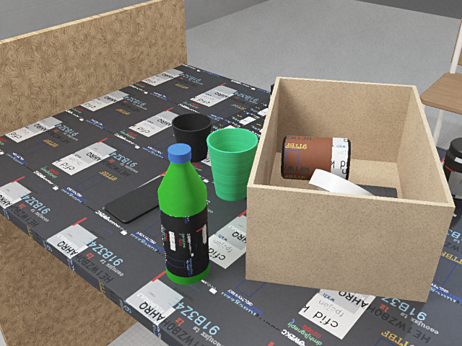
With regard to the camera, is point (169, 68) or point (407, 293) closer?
point (407, 293)

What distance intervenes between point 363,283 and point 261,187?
0.695ft

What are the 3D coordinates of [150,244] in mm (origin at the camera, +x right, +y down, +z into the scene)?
(-132, 117, 811)

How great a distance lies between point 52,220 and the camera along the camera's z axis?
2.829 ft

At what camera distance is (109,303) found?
1.620m

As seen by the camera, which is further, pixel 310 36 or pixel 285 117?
pixel 310 36

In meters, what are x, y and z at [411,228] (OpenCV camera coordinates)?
(0.234, 0.072, 0.640)

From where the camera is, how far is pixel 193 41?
4.358 m

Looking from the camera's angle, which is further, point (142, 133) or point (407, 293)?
point (142, 133)

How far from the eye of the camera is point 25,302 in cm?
134.6

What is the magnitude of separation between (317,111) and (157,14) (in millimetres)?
602

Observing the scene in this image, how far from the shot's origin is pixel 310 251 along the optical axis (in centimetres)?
69.1

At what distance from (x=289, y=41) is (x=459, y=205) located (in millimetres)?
3660

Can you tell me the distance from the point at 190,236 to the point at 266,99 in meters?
0.666

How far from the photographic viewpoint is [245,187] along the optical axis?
0.898 m

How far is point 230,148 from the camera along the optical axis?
926 millimetres

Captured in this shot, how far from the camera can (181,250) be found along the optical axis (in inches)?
27.45
